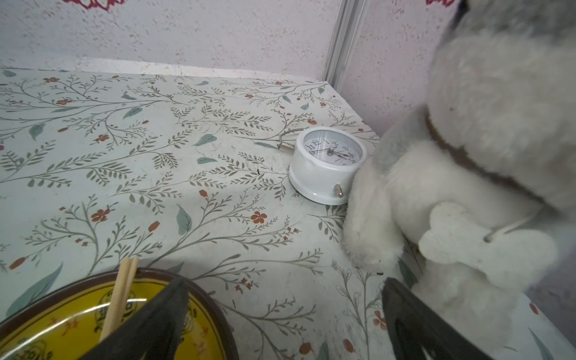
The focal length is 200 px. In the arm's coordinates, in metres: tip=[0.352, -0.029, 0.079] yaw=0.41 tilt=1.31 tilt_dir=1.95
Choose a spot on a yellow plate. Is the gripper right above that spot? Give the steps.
Yellow plate: at (62, 318)
Where the gripper would land: (274, 333)
Gap right in the picture ≈ -0.129 m
Gap up in the picture ≈ -0.002 m
Picture right, in the arm's axes = (cos(yaw), sin(yaw)) = (cos(0.41), sin(0.41)) = (0.917, 0.399)
Picture up, in the arm's axes = (-sin(yaw), cos(yaw)) = (-0.399, 0.917)
Move = gap right × picture right + gap up × picture up = -0.129 × (0.917, 0.399) + (-0.002) × (-0.399, 0.917) = (-0.117, -0.053) m
New position = tip + move = (0.352, -0.029) + (-0.117, -0.053) = (0.235, -0.082) m
Distance to move = √((-0.117)² + (-0.053)²) = 0.128 m
Lined up (within 0.02 m)? 0.128 ≥ 0.02, so no
